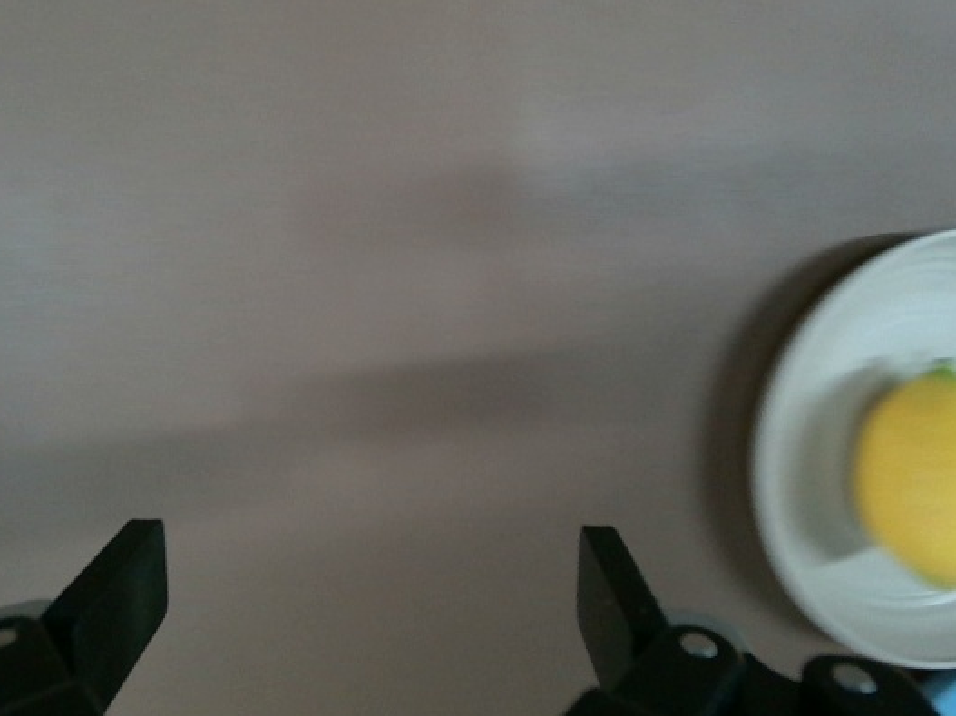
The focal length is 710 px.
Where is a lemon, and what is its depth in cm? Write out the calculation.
Pixel: (929, 477)
Edge pixels: (922, 374), (922, 577)
Apparent size = 577 - 374 = 203 px
True size: about 8.3 cm
Distance = focal length * true size / apparent size = 710 * 8.3 / 203 = 29.0 cm
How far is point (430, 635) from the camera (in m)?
0.304
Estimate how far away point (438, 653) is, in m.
0.305
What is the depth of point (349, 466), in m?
0.293
